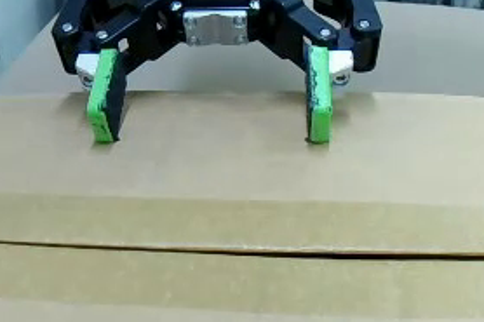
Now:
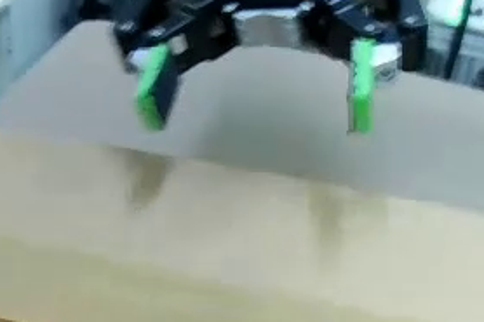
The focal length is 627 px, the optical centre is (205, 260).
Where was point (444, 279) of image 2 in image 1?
out of view
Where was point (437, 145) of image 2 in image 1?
[447, 64]
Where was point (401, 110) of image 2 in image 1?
[403, 38]
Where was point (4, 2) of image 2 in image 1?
out of view
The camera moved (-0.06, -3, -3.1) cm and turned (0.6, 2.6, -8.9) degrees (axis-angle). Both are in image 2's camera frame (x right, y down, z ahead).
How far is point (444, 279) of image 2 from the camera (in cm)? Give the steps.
Same point in image 1: out of view, so can't triangulate
Depth ≈ 27.3 cm
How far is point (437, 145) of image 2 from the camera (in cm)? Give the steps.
Same point in image 1: (447, 64)
Lens distortion: too large to triangulate
Depth ≈ 59.5 cm
